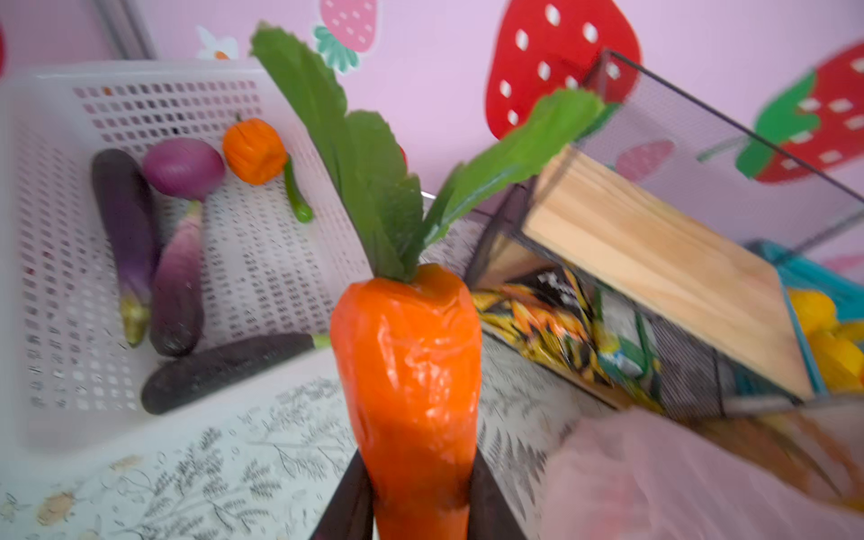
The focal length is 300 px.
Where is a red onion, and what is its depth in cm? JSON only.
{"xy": [185, 165], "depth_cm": 32.3}
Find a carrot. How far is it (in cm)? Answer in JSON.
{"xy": [406, 374], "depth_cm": 6.8}
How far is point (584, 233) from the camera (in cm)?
28.0
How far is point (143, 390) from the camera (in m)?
0.24
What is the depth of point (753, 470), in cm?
21.8
